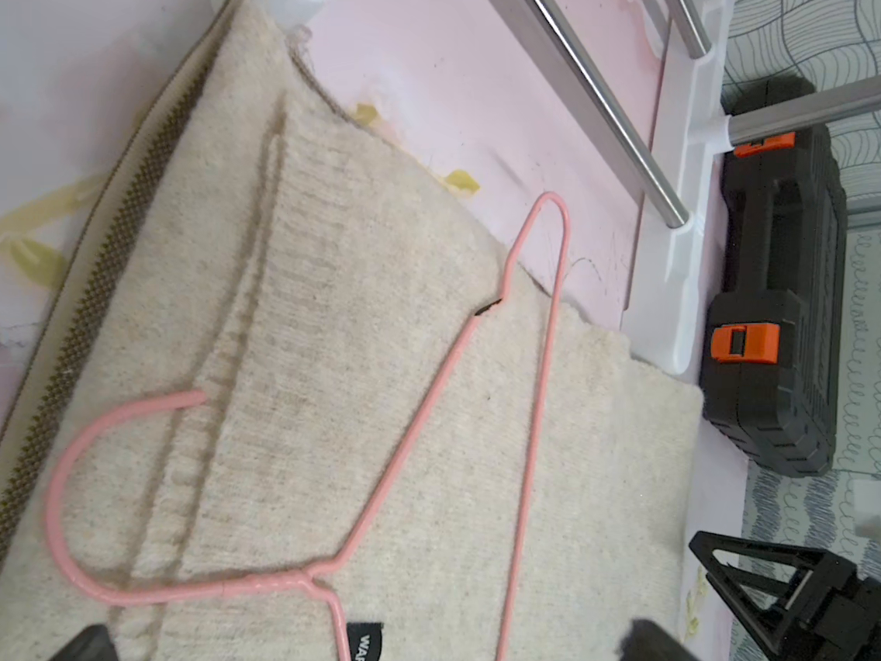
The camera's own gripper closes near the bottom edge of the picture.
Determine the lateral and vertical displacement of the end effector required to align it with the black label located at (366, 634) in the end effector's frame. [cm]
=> left by 0.2, then down by 10.0
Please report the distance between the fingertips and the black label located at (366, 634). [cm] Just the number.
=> 12.7
